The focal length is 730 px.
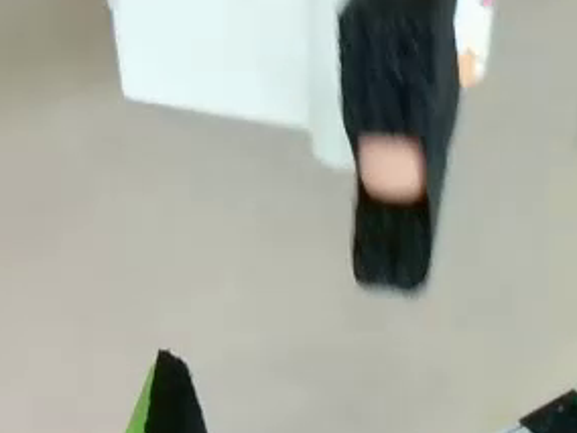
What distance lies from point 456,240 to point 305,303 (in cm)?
10.3

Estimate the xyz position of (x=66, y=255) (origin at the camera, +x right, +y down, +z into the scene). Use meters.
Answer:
(-0.097, 0.017, 0.311)

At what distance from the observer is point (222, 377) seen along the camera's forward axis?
39.2cm

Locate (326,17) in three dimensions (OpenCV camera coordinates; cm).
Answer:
(1.0, -5.9, 21.2)

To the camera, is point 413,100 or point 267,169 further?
point 267,169

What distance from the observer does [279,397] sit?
42.2cm

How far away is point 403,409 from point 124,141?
294 mm

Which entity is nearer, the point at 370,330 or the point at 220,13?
the point at 220,13

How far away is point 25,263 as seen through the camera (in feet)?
0.99

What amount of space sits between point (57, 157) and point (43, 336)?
0.09 meters

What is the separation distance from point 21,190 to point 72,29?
0.07m

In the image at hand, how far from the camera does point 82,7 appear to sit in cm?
26.2

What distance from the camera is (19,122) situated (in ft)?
0.89

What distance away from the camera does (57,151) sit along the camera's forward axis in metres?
0.29

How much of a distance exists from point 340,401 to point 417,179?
0.31 metres

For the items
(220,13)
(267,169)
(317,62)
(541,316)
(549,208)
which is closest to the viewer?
(317,62)

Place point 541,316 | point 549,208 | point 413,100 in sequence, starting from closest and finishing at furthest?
point 413,100 → point 549,208 → point 541,316

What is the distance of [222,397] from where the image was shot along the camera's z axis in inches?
15.78

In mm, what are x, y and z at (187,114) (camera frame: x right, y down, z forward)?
(-43, -42, 306)

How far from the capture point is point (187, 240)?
1.108 feet

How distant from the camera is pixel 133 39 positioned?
270mm

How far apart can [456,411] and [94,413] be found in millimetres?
282

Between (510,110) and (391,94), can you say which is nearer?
(391,94)
